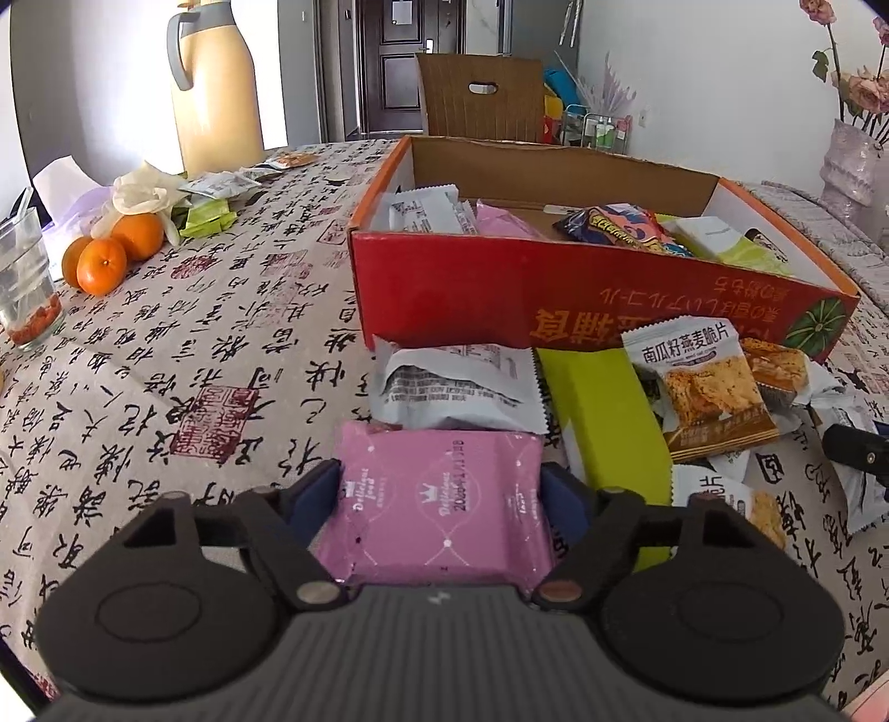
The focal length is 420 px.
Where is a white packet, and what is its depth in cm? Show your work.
Pixel: (452, 387)
Edge pixels: (372, 382), (539, 391)
Size in pixels = √((539 - 372)² + (391 - 382)²) = 167 px
Actual size ≈ 7.3 cm
Depth = focal length · actual size / size in pixels = 420 · 7.3 / 167 = 18.4 cm
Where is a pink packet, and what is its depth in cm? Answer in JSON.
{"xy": [433, 507], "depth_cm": 12.5}
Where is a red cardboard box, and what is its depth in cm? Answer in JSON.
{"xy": [427, 289], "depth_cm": 18.9}
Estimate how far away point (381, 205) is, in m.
0.224
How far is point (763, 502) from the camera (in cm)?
11.2
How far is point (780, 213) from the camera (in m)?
0.497
